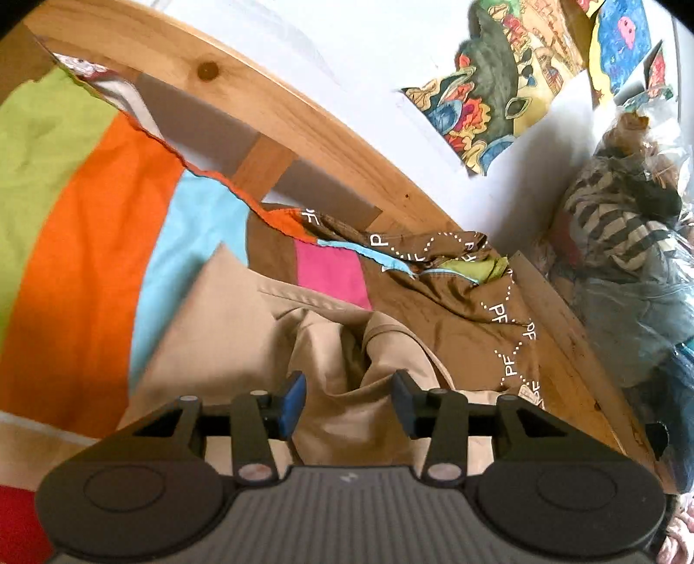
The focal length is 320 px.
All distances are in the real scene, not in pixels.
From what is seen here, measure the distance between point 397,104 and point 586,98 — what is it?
1.512 ft

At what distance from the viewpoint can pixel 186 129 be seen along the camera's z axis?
0.834 ft

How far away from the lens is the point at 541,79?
39.3 cm

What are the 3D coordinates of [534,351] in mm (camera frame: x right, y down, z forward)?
(294, 76, 461)

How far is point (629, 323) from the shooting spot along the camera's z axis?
15.84 inches

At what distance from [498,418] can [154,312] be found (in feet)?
0.692

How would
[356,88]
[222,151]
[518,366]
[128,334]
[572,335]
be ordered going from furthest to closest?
[572,335], [518,366], [356,88], [222,151], [128,334]

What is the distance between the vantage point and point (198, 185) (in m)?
0.255

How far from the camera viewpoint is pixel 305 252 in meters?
0.354

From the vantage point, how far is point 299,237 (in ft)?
1.190

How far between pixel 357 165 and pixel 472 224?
0.351 meters

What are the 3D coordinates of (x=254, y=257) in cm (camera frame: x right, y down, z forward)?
(-8.7, -4.2, 28.7)

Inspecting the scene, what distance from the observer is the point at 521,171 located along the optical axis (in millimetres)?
547

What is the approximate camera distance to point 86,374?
14.2cm

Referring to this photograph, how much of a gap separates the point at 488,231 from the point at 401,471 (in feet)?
2.228

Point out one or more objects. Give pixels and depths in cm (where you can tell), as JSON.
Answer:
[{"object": "beige garment", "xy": [243, 321]}, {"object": "striped bedcover", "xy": [87, 243], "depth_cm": 15.9}]

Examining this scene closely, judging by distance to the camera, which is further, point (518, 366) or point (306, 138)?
point (518, 366)

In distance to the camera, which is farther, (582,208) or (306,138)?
(582,208)
